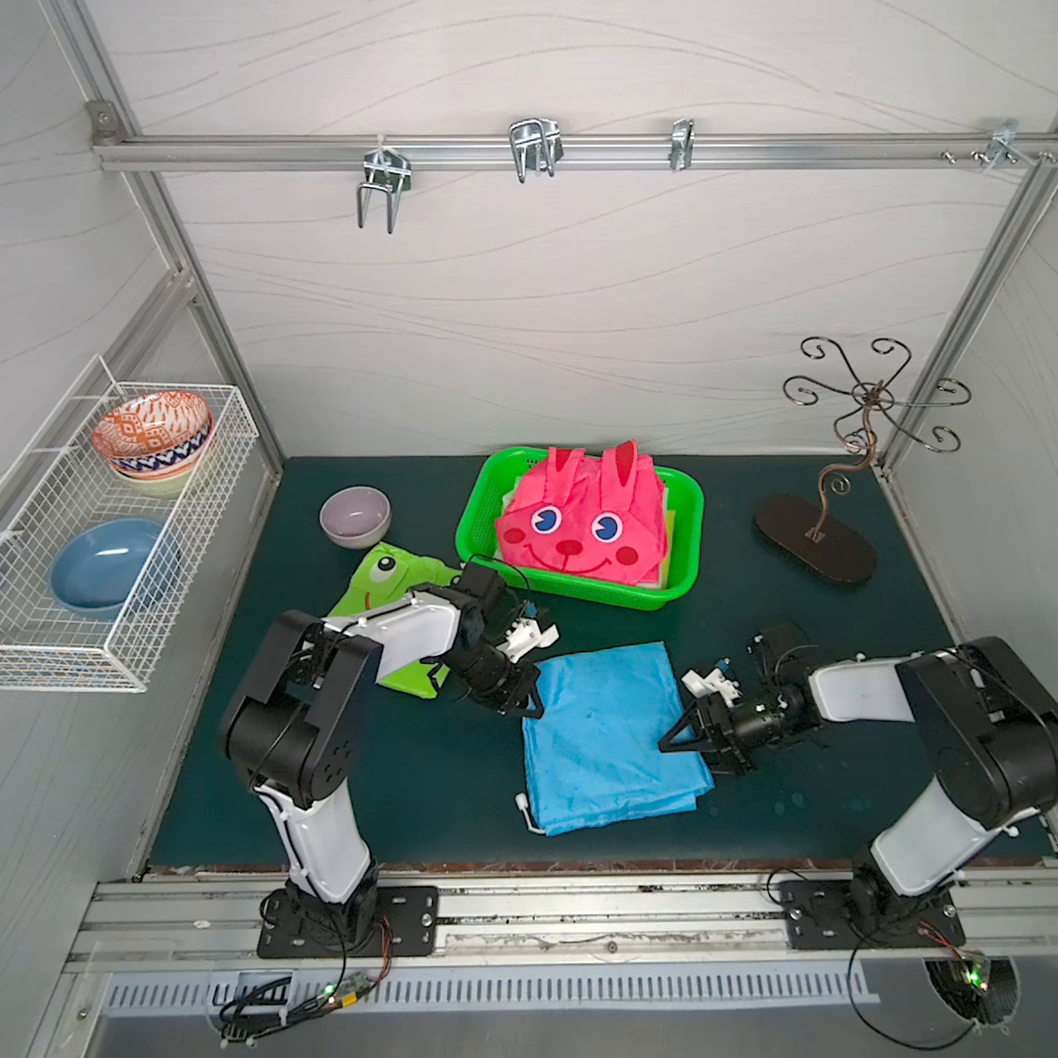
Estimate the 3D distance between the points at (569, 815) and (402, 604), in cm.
37.5
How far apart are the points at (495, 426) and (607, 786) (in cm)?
66.1
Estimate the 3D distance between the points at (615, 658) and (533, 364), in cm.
52.0
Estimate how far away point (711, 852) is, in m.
0.806
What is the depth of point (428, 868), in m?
0.792
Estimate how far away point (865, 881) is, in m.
0.668
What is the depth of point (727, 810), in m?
0.835
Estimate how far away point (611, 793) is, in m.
0.826
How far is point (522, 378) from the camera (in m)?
1.129
